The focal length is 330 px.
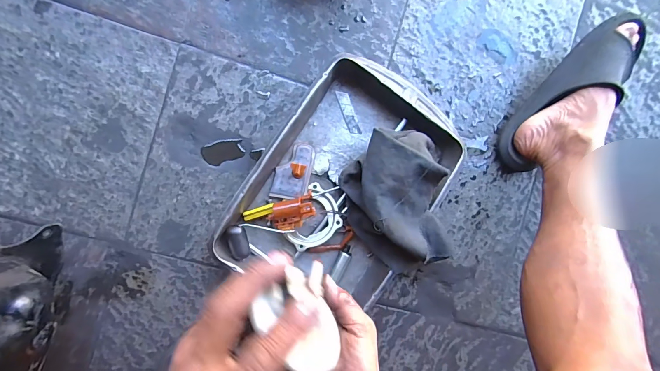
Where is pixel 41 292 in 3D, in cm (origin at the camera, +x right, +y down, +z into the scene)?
(-32.4, 12.1, 37.7)

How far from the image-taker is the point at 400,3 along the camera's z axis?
1.686ft

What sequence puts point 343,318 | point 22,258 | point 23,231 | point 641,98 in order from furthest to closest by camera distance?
point 641,98 > point 23,231 > point 22,258 > point 343,318

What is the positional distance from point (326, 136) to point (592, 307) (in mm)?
387

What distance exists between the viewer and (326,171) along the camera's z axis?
1.626ft

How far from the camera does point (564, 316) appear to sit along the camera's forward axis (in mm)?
352

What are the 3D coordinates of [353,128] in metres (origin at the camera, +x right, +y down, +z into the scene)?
(0.037, -0.088, 0.506)

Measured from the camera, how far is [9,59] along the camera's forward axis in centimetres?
44.6

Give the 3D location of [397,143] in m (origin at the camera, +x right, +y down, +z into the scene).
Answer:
(0.088, -0.054, 0.422)

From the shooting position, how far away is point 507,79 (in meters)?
0.536

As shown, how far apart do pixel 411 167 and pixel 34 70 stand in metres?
0.515

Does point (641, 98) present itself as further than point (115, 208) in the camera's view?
Yes

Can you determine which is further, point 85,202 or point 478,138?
point 478,138

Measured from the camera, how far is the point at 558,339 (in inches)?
13.56

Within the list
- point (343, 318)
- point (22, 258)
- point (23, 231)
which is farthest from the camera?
point (23, 231)

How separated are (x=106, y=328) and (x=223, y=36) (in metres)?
0.447

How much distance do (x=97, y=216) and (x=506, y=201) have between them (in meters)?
0.620

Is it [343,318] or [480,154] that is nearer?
[343,318]

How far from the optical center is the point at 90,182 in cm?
46.2

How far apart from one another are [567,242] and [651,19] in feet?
1.605

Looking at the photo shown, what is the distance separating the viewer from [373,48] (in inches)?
20.11

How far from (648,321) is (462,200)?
17.75 inches

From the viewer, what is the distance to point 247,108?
1.604ft
